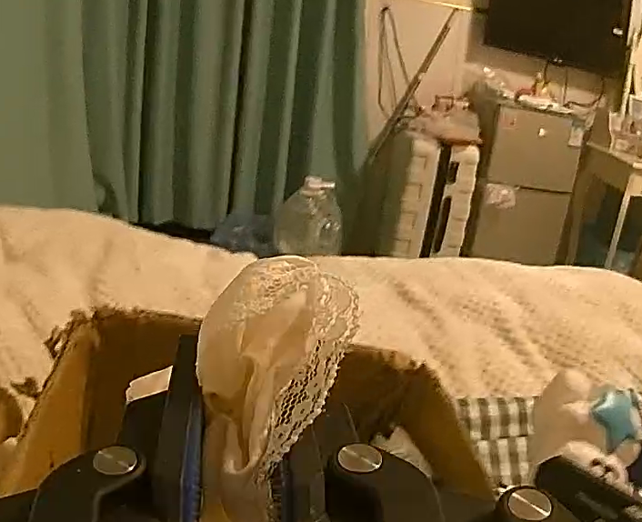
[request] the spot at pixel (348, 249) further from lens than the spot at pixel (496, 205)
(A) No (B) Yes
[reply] (B) Yes
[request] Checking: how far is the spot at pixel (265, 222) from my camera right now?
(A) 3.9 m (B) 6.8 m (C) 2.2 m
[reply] (C) 2.2 m
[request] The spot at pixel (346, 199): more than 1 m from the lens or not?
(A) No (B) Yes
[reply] (B) Yes
